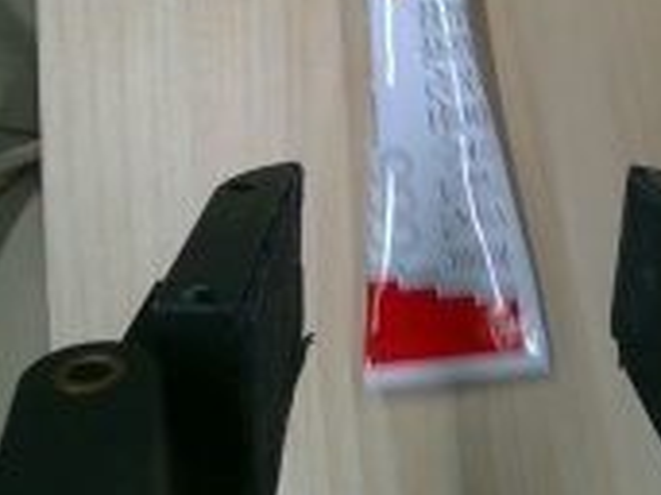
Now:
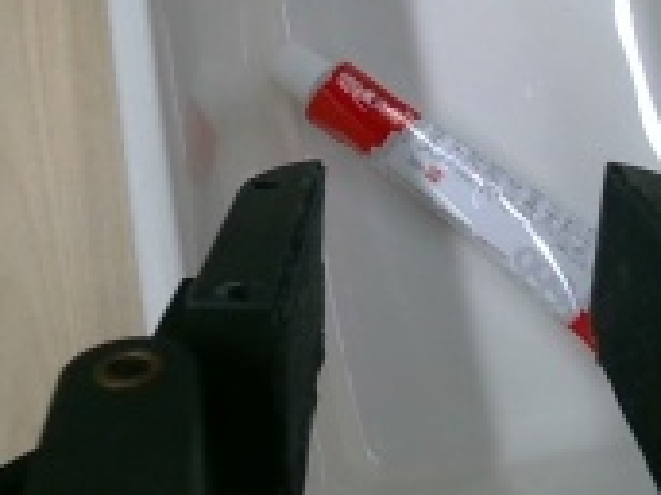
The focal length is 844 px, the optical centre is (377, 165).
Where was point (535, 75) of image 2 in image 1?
out of view
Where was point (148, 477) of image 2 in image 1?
on the gripper
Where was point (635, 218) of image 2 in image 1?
on the gripper
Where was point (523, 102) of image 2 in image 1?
out of view
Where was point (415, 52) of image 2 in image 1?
out of view
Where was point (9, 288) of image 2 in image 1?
out of view
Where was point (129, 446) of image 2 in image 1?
on the gripper
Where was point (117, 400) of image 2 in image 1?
on the gripper
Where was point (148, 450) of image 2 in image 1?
on the gripper
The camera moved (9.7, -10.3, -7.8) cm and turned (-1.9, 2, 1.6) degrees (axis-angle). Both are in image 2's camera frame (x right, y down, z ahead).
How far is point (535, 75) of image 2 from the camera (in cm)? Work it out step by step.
In image 1: out of view, so can't triangulate
Depth by eye ≈ 27.0 cm
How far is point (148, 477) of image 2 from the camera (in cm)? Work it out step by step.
In image 1: it moves with the camera, so can't triangulate
Depth by eye ≈ 5.7 cm
